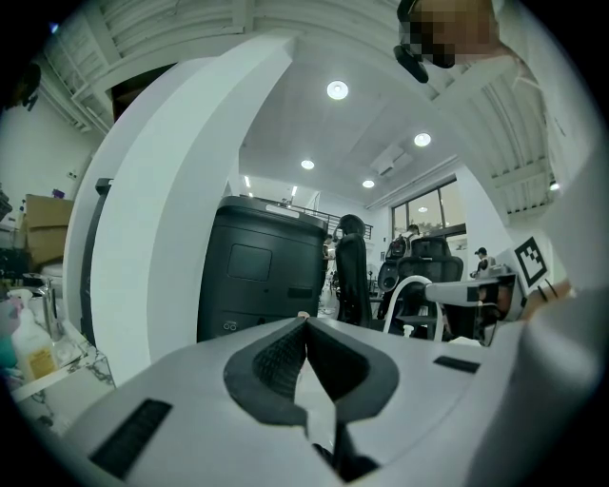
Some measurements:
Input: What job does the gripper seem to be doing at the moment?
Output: Nothing clear; no task is obvious
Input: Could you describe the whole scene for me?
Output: This is a fisheye view over a gripper in a bright, white-walled room with round ceiling lights. A large black case or cabinet stands near the middle, with dark high-backed chairs and a window behind it. Bottles sit on a surface at the left, and a person with a blurred face leans in at the top right.
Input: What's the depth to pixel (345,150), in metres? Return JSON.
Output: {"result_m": 4.19}
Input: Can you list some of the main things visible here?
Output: Gripper, big black case, office chairs, spray bottle, people, ceiling lights
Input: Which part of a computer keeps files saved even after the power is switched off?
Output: The storage drive
